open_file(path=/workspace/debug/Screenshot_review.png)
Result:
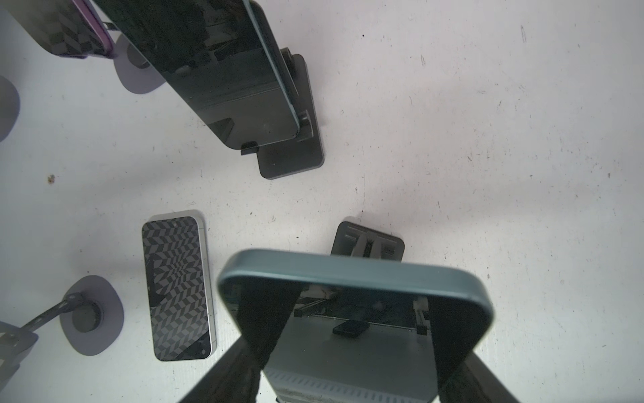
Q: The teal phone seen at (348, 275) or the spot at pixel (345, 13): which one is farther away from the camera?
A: spot at pixel (345, 13)
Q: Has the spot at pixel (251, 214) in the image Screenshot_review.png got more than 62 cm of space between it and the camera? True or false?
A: False
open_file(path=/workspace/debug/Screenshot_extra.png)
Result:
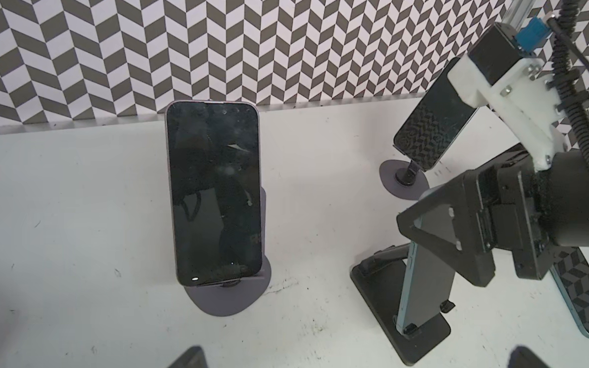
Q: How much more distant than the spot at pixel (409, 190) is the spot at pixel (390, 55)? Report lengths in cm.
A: 12.2
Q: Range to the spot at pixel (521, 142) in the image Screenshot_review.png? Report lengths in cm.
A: 22.1
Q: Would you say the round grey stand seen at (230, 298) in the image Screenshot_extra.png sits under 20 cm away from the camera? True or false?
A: False
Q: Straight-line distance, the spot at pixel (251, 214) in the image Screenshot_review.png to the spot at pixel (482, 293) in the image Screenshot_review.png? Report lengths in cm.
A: 24.1
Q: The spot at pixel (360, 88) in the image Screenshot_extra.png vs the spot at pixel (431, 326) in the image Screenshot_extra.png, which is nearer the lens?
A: spot at pixel (431, 326) in the image Screenshot_extra.png
